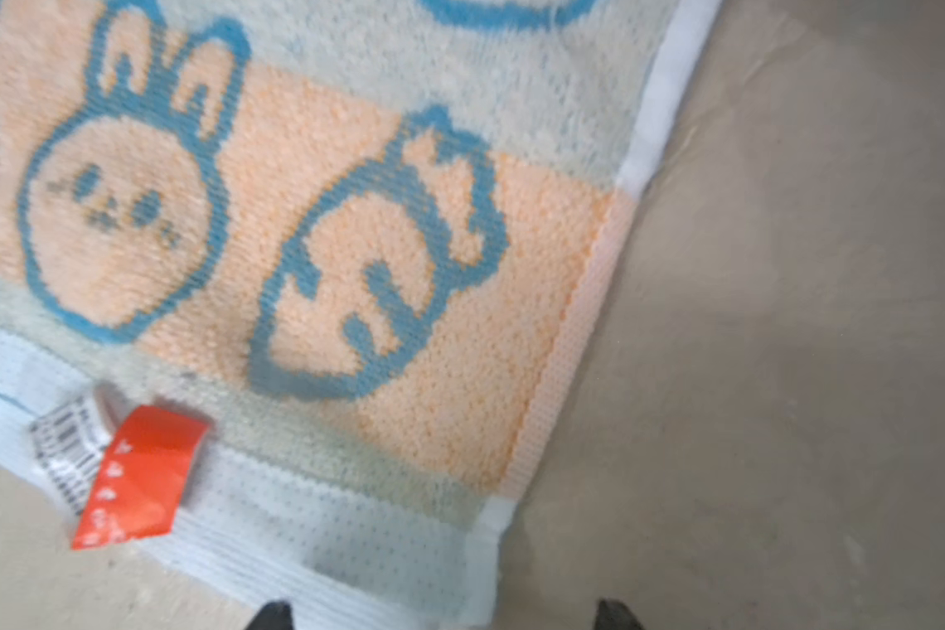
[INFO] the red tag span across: 1.8 centimetres
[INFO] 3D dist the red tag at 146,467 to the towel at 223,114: 7.2 centimetres
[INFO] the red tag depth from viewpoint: 11.9 centimetres
